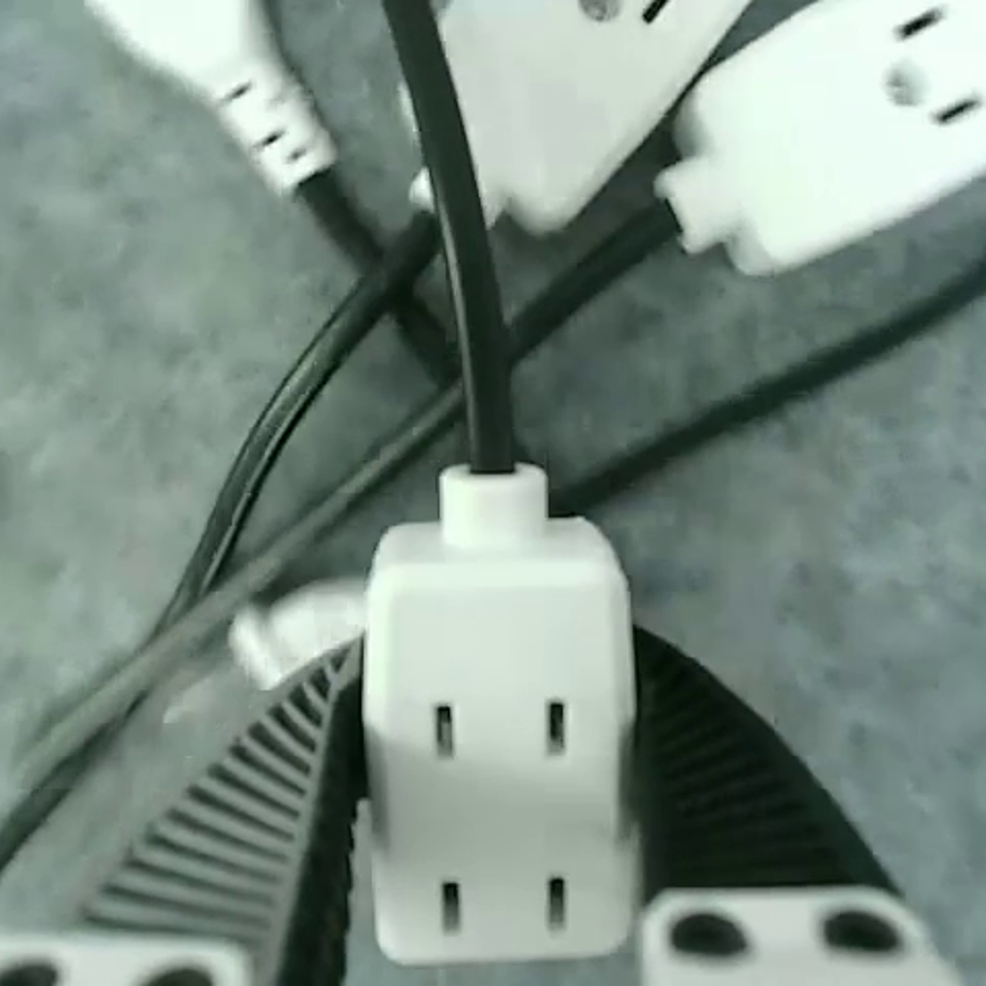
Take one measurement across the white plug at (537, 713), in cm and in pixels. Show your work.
Physical size ~ 2.9 cm
Endpoints: (364, 717), (633, 711)
Size in pixels = sqrt((633 - 364)**2 + (717 - 711)**2) = 269 px
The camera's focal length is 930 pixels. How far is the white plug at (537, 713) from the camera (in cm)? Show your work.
Distance from the camera = focal length * physical size / size in pixels = 930 * 2.9 / 269 = 10.0 cm
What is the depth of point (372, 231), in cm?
13.7
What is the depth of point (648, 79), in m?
0.118
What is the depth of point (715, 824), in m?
0.087
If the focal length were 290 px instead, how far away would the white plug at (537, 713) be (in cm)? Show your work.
Distance from the camera = focal length * physical size / size in pixels = 290 * 2.9 / 269 = 3.1 cm
